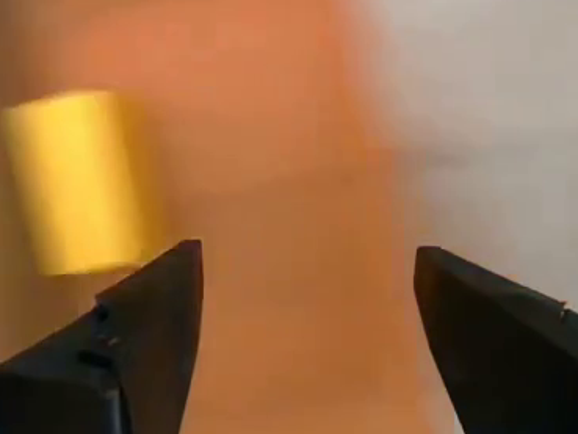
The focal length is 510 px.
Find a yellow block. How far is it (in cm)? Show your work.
Pixel: (90, 210)
Edges: (60, 95), (106, 269)
Size in pixels = sqrt((106 - 60)^2 + (269 - 95)^2) = 180 px
Real size ≈ 6.0 cm
Distance from the camera = focal length * real size / size in pixels = 510 * 6.0 / 180 = 17.0 cm
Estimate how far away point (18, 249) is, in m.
0.209
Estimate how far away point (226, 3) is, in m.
0.196
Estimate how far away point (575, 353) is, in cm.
6.3
